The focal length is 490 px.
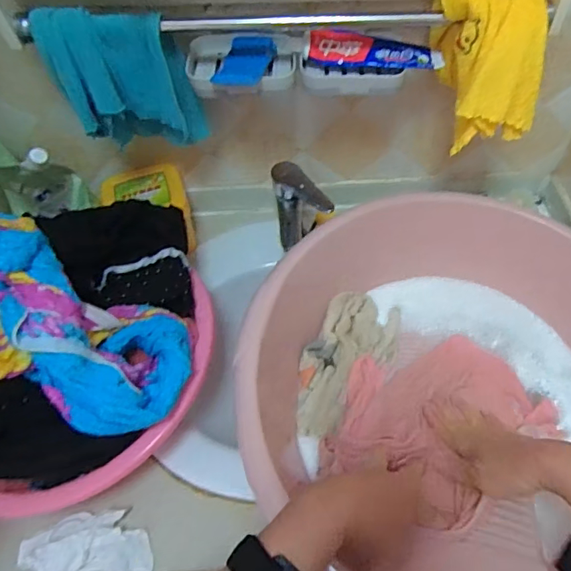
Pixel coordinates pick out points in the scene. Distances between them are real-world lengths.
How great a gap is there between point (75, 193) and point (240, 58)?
0.291m

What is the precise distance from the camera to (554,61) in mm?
636

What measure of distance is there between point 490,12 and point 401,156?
0.335m

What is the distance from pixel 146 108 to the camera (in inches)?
23.27

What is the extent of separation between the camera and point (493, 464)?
16.90 inches

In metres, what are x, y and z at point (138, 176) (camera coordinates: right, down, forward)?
(-0.226, -0.175, 0.787)

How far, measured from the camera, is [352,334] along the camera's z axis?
63.0 cm

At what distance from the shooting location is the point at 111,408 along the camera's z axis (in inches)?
19.77

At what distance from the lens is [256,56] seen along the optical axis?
0.579m

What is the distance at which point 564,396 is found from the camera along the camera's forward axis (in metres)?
0.582

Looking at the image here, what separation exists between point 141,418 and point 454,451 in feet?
1.035

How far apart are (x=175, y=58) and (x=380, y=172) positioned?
0.390 m

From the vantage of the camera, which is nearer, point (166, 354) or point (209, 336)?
point (166, 354)

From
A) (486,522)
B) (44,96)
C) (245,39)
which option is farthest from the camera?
(44,96)

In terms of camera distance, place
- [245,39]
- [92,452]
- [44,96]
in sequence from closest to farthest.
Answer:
[92,452], [245,39], [44,96]

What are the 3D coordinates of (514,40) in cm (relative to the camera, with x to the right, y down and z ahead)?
(24.3, -26.0, 46.6)

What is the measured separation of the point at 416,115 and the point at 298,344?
401 mm

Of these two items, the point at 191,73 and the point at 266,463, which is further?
the point at 191,73

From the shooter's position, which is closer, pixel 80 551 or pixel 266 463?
pixel 266 463

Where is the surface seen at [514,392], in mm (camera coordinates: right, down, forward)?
(282, 130, 575)

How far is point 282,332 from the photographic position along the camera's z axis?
1.882ft

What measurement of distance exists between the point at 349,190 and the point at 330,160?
2.62 inches

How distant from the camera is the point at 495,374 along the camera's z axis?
0.591 meters
